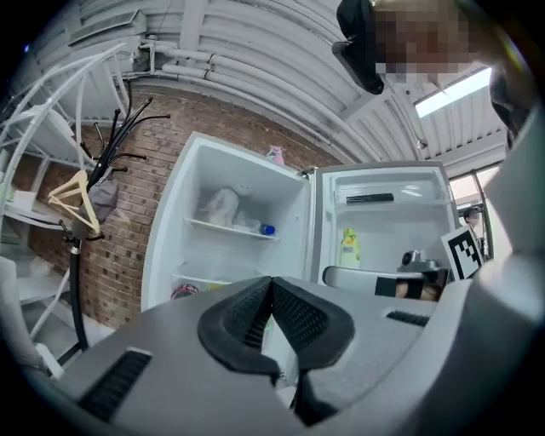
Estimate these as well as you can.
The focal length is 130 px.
Which is closer: the surface at (389, 234), the surface at (292, 136)?
the surface at (389, 234)
distance camera the surface at (361, 194)
approximately 29 centimetres
Please determine how far apart the surface at (314, 152) and the surface at (292, 136) are.
approximately 35 centimetres
Please identify which of the surface at (275, 209) and the surface at (314, 152) is nearest the camera.
the surface at (275, 209)
